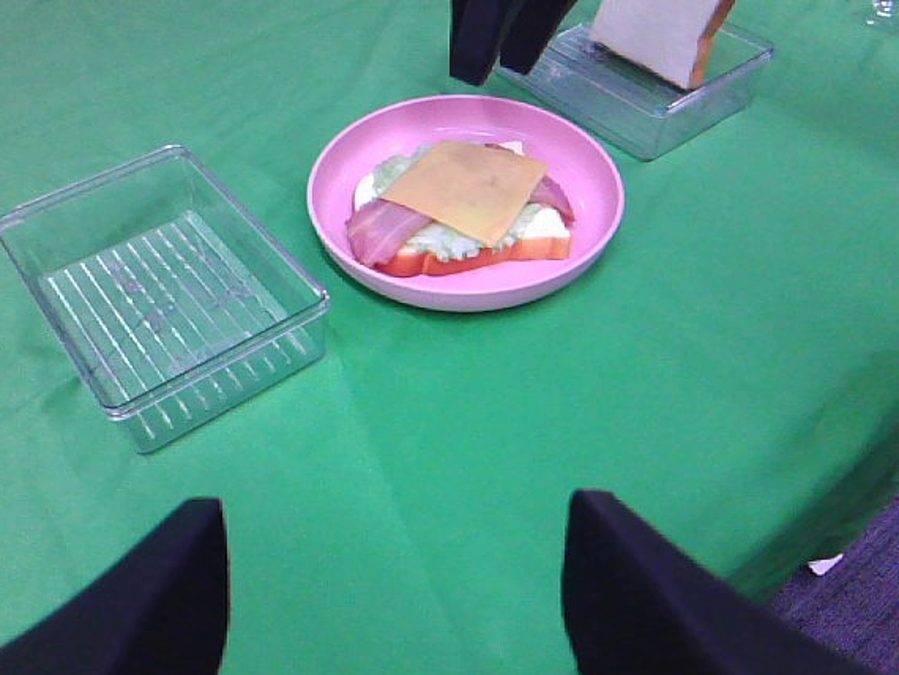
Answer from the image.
Measured sideways from the fingers, the position of the sandwich near x=455, y=205 is 4.7 cm to the right.
The along-axis distance from the fingertips to the sandwich near x=455, y=205 works out to 40.3 cm.
